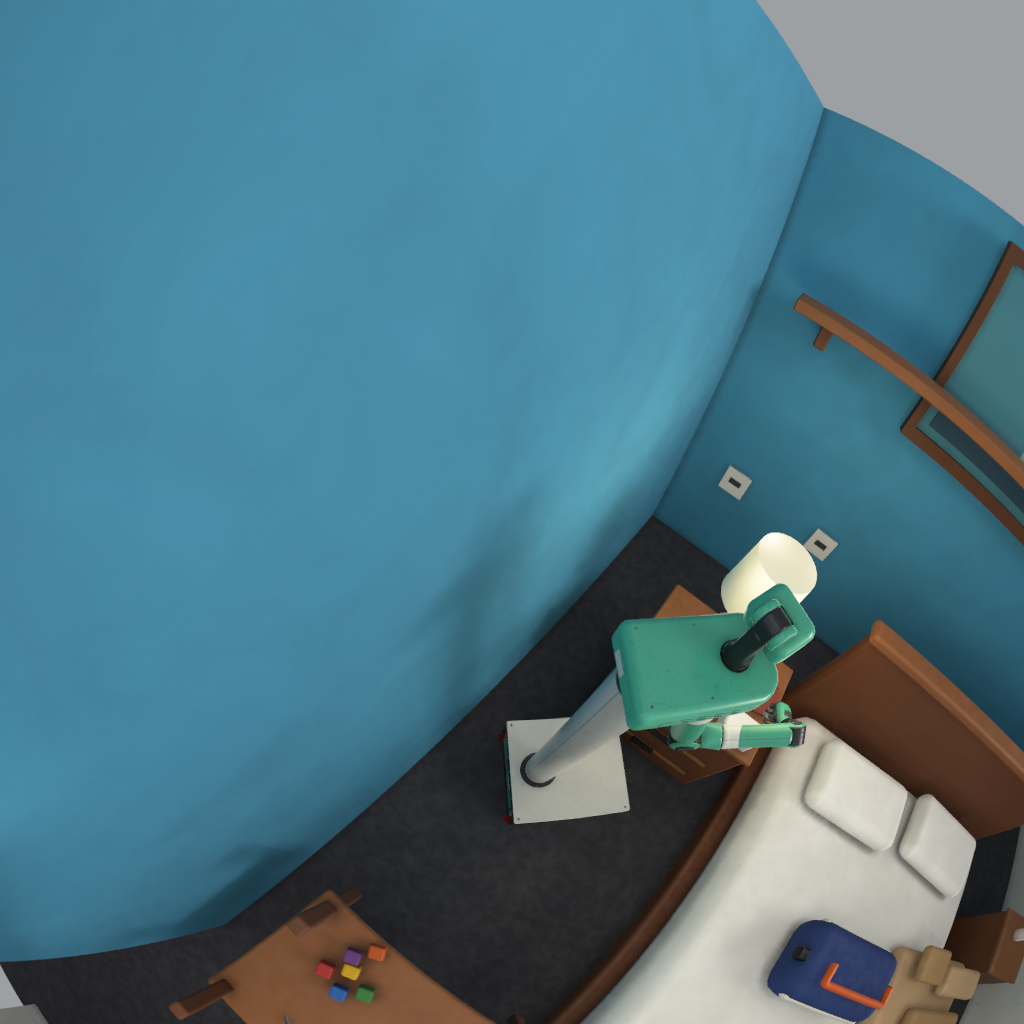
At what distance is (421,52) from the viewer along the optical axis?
0.800 feet

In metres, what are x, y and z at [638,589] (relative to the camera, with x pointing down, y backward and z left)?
(0.474, -2.749, -0.774)

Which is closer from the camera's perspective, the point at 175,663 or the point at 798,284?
the point at 175,663

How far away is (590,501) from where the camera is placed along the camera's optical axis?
151.1cm

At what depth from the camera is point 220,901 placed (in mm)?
1023

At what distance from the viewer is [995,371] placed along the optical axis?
112.3 cm

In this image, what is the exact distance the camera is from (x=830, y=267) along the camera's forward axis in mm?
1529

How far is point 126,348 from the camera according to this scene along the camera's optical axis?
0.777ft

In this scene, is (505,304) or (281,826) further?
(281,826)

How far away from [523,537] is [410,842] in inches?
63.40

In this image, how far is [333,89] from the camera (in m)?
0.23

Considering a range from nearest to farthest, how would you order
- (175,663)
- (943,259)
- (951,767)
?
(175,663), (943,259), (951,767)

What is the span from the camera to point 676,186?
69.0 cm

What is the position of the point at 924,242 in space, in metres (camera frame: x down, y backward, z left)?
(-1.118, -1.146, -1.711)

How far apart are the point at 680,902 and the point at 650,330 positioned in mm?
2264

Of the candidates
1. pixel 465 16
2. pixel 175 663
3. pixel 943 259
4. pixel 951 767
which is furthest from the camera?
pixel 951 767

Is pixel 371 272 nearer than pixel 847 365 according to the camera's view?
Yes

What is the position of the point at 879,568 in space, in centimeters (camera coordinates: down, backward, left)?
(32.6, -208.2, -211.7)

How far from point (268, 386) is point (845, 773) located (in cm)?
247.1

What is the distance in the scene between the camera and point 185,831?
0.63 meters

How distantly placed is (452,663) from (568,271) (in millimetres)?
1145

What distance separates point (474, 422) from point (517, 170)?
36.4 cm

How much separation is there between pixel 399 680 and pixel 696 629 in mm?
717
